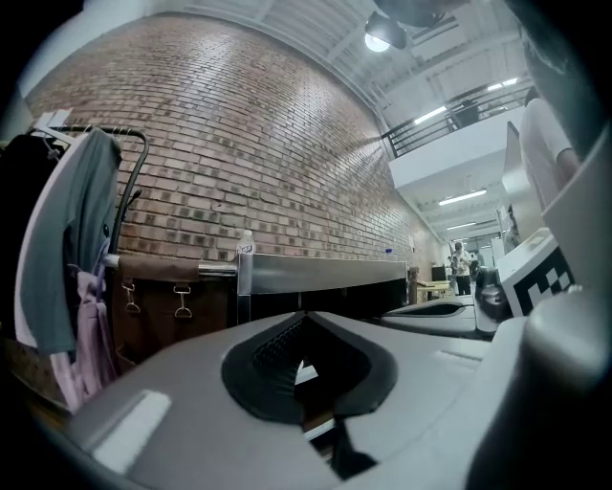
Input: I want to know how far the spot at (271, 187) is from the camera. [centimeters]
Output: Its depth is about 85.6 centimeters.
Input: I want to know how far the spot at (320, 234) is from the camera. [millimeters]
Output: Depth: 1041 millimeters.
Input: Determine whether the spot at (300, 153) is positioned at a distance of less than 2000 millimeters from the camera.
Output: Yes.
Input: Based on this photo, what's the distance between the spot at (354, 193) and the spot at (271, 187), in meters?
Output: Approximately 0.928 meters.
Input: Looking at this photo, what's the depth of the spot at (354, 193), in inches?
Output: Around 55.9 inches.
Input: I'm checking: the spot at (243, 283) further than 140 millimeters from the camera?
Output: Yes.
